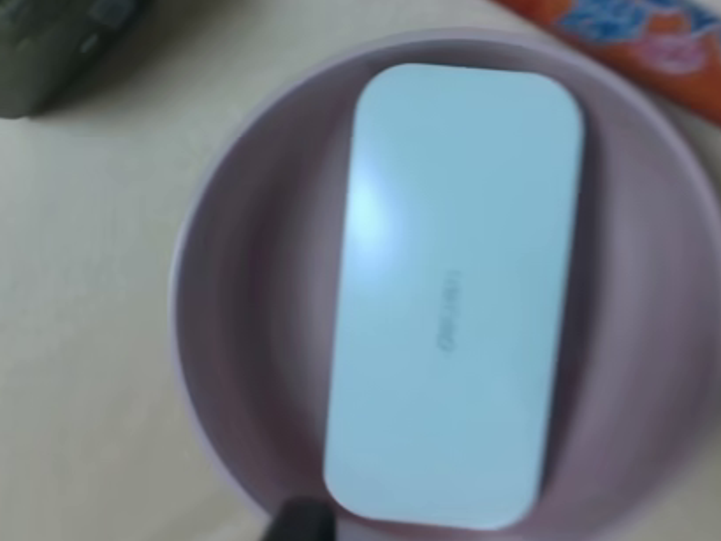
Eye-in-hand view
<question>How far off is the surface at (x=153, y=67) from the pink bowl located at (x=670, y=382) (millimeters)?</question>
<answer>182 mm or so.</answer>
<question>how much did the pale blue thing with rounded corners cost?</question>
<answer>can't tell from a photo</answer>
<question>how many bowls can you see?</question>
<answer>there's just one bowl.</answer>
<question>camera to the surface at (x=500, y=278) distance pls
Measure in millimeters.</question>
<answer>The surface at (x=500, y=278) sits about 280 mm away.</answer>
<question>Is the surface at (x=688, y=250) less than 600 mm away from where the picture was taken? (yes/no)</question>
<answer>yes</answer>
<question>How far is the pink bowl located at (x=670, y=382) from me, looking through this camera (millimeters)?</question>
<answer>About 287 mm.</answer>
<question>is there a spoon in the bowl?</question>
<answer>no, there's no spoon in it.</answer>
